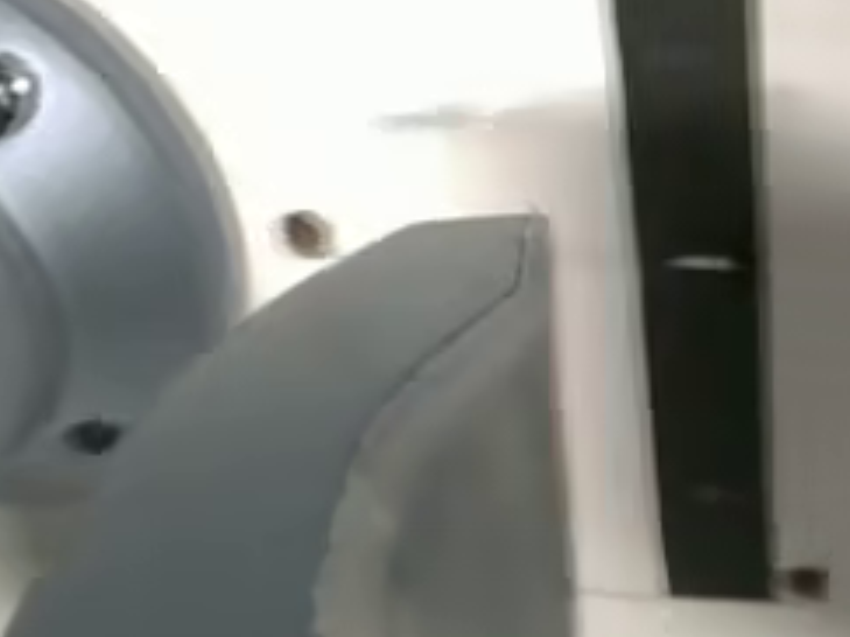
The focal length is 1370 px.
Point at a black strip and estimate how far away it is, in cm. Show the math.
Position in the image: (680, 110)
Edge pixels: (619, 138), (759, 131)
Apparent size = √((759 - 619)² + (138 - 131)²) = 140 px
Physical size ≈ 2.0 cm
Depth = focal length · physical size / apparent size = 1370 · 2.0 / 140 = 19.6 cm
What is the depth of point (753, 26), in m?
0.184
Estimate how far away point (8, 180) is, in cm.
19.7
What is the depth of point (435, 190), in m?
0.208
